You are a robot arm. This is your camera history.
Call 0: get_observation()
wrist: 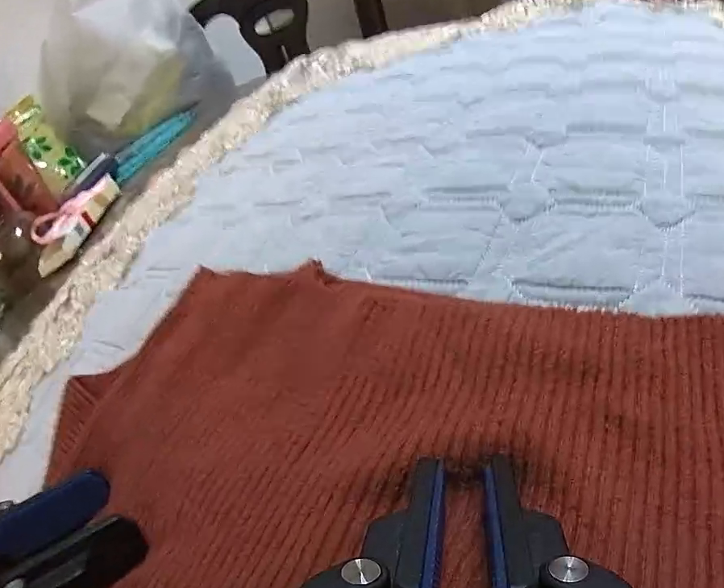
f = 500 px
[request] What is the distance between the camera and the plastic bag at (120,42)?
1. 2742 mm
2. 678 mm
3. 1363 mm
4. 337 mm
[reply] 2
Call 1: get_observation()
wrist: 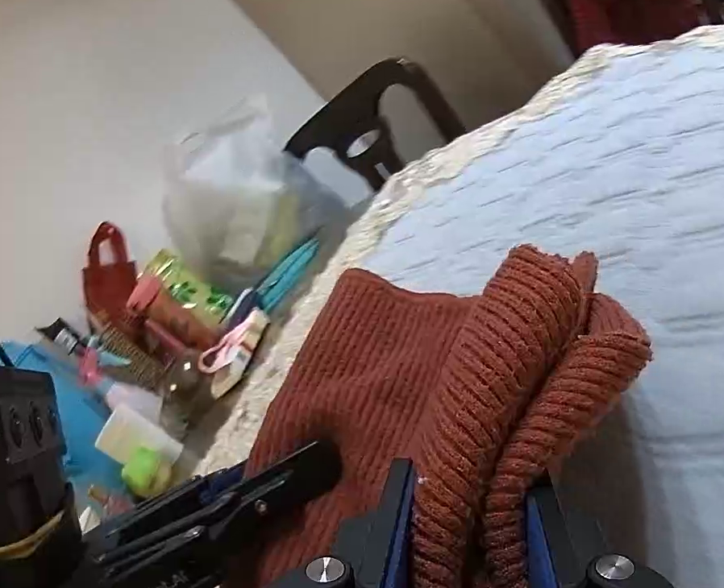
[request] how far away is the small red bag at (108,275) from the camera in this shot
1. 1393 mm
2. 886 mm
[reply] 2
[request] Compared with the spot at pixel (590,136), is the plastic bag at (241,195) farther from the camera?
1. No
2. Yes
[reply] 2
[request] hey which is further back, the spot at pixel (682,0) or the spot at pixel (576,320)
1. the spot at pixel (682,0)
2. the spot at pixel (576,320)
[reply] 1
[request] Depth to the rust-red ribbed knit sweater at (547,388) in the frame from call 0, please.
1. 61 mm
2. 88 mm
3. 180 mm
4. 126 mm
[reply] 4
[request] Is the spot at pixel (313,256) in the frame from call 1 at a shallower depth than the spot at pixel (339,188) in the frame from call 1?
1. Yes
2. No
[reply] 1
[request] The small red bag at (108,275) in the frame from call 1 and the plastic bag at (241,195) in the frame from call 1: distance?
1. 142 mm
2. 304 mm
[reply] 2
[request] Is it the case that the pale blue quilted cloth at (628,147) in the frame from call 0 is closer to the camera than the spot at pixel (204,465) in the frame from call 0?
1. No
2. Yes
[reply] 1
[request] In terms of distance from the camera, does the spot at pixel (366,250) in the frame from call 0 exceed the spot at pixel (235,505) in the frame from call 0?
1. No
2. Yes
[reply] 2
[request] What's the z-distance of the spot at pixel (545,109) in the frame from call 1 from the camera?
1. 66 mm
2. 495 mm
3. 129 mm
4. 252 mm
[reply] 2
